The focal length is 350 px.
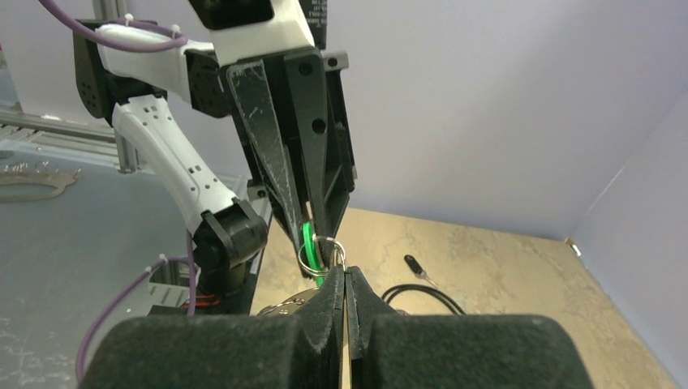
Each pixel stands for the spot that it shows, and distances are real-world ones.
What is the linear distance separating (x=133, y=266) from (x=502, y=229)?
791mm

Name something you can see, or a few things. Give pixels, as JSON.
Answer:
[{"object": "small split ring", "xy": [319, 254]}]

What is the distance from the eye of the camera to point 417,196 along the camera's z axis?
81.4cm

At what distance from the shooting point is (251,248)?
465 mm

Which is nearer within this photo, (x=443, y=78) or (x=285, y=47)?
(x=285, y=47)

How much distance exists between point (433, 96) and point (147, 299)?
0.595 metres

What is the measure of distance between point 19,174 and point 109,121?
1.047 ft

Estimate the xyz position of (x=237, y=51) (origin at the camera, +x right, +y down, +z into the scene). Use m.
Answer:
(-0.066, -0.086, 0.203)

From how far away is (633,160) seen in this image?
2.501ft

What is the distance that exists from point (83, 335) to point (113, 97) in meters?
0.303

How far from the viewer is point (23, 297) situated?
1.499 ft

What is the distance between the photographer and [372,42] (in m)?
0.624

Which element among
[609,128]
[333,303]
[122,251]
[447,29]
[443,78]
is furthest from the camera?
[609,128]

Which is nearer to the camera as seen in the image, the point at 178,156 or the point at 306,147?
the point at 306,147

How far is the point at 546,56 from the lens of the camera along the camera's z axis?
2.114 ft

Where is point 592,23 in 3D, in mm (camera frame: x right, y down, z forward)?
(426, -311, 613)

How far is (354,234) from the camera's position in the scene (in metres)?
0.717

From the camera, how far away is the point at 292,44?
0.207 meters
